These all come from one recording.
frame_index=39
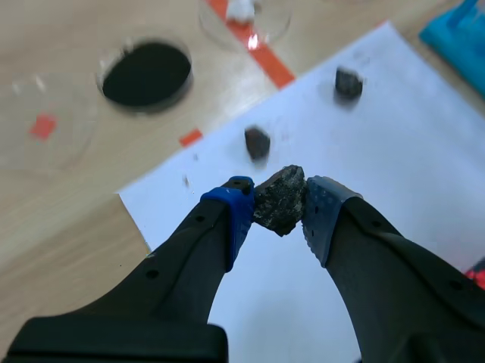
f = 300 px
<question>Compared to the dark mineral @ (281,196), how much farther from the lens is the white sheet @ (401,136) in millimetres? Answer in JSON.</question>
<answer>{"answer_mm": 114}</answer>
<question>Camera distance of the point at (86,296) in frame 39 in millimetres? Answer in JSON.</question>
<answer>{"answer_mm": 215}</answer>
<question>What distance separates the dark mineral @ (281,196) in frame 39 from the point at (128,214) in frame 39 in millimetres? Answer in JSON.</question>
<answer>{"answer_mm": 144}</answer>
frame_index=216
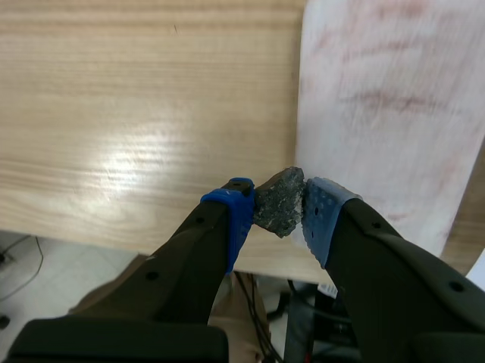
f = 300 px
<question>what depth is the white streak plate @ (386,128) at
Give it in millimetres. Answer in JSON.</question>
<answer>{"answer_mm": 107}</answer>
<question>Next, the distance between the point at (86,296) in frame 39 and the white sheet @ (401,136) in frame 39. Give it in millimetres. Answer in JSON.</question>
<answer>{"answer_mm": 279}</answer>
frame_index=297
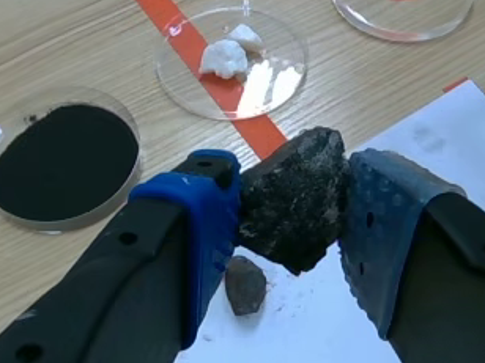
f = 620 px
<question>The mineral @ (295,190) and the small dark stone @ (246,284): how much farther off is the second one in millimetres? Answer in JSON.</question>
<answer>{"answer_mm": 142}</answer>
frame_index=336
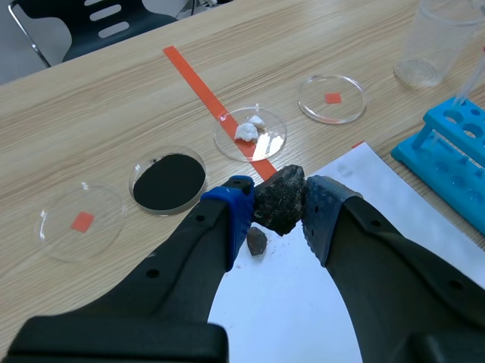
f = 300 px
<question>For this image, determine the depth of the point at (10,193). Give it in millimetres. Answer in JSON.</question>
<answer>{"answer_mm": 334}</answer>
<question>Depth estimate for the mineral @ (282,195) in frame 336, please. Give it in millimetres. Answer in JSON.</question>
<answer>{"answer_mm": 136}</answer>
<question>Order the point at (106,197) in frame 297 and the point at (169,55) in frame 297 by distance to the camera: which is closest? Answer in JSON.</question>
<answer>{"answer": "point at (106,197) in frame 297"}</answer>
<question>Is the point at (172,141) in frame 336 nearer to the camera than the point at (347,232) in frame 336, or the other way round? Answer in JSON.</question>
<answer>{"answer": "point at (347,232) in frame 336"}</answer>
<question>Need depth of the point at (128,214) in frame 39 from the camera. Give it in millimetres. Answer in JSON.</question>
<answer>{"answer_mm": 232}</answer>
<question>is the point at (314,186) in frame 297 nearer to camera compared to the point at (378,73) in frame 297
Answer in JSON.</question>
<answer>{"answer": true}</answer>
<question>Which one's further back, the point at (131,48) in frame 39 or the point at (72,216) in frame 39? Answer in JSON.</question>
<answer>{"answer": "point at (131,48) in frame 39"}</answer>
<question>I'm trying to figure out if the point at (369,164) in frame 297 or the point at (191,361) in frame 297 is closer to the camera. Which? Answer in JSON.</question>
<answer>{"answer": "point at (369,164) in frame 297"}</answer>
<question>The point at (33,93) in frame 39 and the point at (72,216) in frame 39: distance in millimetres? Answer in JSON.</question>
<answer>{"answer_mm": 124}</answer>
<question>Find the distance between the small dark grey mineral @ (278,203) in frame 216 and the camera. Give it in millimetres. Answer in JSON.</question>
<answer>{"answer_mm": 141}</answer>
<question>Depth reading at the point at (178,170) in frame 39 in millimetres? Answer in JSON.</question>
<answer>{"answer_mm": 242}</answer>
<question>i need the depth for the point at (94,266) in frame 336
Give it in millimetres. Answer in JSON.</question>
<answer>{"answer_mm": 287}</answer>
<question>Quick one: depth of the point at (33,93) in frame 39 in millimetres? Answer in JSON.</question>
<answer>{"answer_mm": 263}</answer>
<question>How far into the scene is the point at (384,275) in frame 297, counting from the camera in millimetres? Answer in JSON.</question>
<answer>{"answer_mm": 125}</answer>
